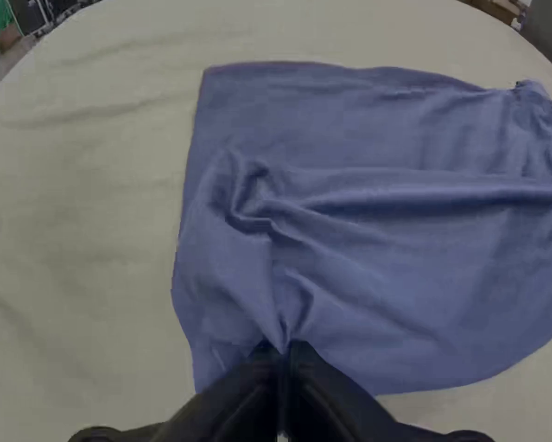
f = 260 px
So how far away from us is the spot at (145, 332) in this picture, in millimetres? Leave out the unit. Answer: 158
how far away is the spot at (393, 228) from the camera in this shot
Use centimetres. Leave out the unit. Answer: 19
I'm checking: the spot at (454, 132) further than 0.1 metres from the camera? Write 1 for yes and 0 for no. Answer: 1
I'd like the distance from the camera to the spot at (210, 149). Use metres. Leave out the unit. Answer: 0.23
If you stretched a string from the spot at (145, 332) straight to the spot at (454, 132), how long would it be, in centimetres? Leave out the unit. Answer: 35
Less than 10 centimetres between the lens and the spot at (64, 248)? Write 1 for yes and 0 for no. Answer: 0
